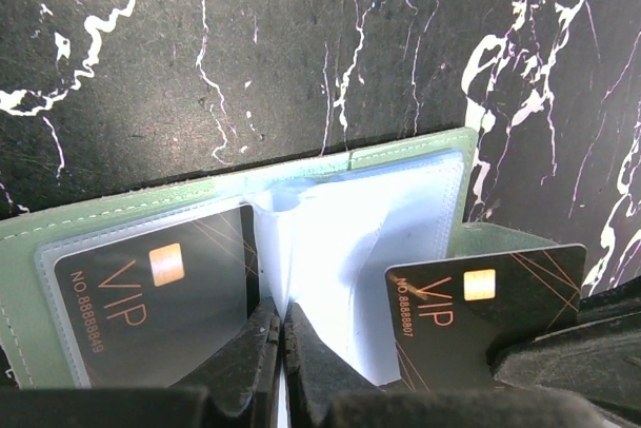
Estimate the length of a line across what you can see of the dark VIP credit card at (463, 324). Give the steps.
Actual size ~ 5.3 cm
Edges: (395, 333), (577, 311)
Apparent size = sqrt((577 - 395)**2 + (333 - 311)**2) = 183 px
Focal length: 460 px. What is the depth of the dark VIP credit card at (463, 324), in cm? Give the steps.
Distance from the camera = focal length * actual size / apparent size = 460 * 5.3 / 183 = 13.3 cm
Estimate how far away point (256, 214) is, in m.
0.13
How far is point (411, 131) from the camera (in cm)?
15.2
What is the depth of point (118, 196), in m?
0.11
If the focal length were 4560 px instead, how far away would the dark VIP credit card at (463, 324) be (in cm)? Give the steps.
Distance from the camera = focal length * actual size / apparent size = 4560 * 5.3 / 183 = 132.1 cm
